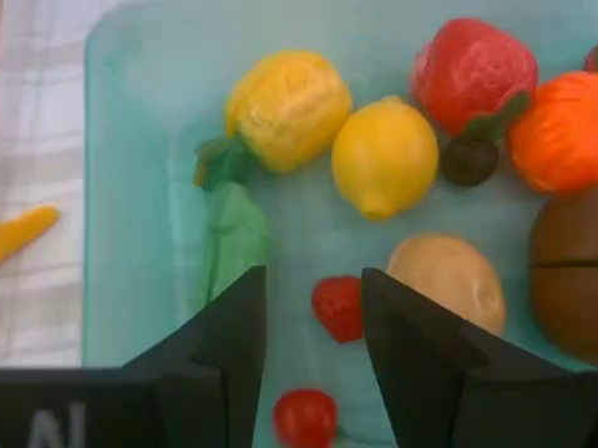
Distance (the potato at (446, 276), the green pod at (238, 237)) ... 7.9 centimeters
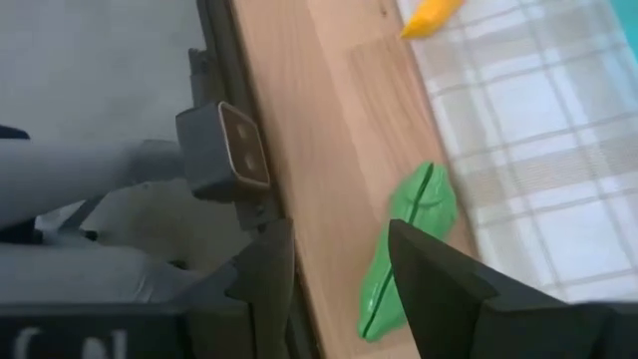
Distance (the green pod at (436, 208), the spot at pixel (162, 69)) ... 123.8 centimeters
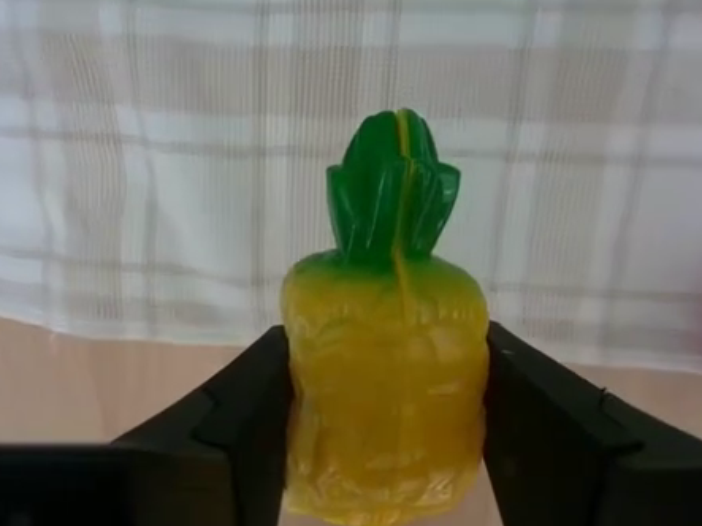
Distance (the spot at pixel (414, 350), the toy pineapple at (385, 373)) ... 0.6 centimeters
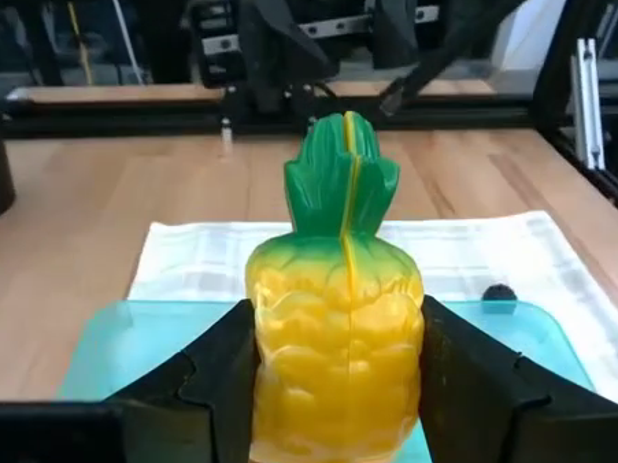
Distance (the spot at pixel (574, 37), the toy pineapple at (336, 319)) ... 58.8 centimeters
